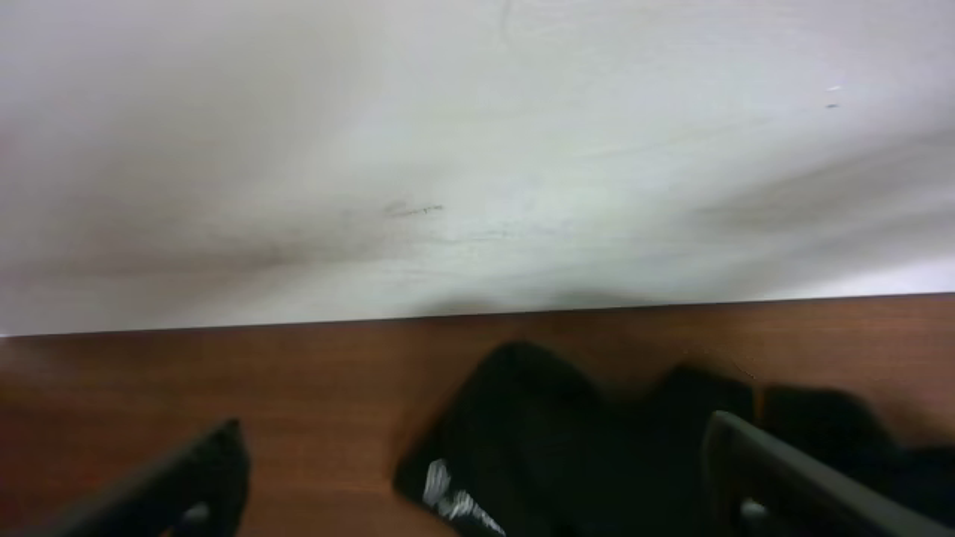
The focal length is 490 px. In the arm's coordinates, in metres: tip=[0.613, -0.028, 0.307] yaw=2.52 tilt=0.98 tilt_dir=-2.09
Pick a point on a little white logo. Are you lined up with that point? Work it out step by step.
Little white logo: pixel (455, 504)
Where the gripper would land if it went straight down: (540, 517)
Gap right in the picture ≈ -0.065 m
Gap up in the picture ≈ 0.009 m
Picture right, in the arm's axes = (cos(yaw), sin(yaw)) = (cos(2.52), sin(2.52)) = (-0.813, 0.582)
Picture up, in the arm's axes = (-sin(yaw), cos(yaw)) = (-0.582, -0.813)
Move = gap right * picture right + gap up * picture up = -0.065 * (-0.813, 0.582) + 0.009 * (-0.582, -0.813) = (0.048, -0.045) m
New position = tip + move = (0.613, -0.028) + (0.048, -0.045) = (0.661, -0.073) m
Length of the move = sqrt(0.048^2 + (-0.045)^2) = 0.066 m
Lined up (within 0.02 m)? 0.066 >= 0.02, so no
